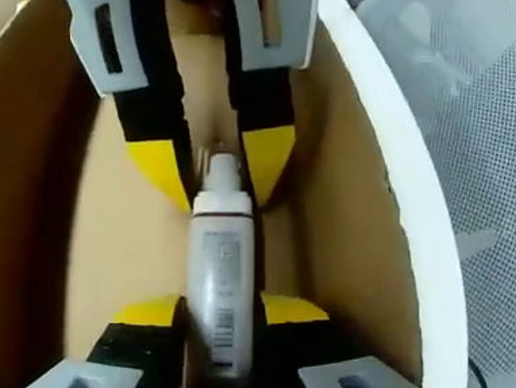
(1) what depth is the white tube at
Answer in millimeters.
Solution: 104
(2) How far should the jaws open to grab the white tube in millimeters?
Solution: 28
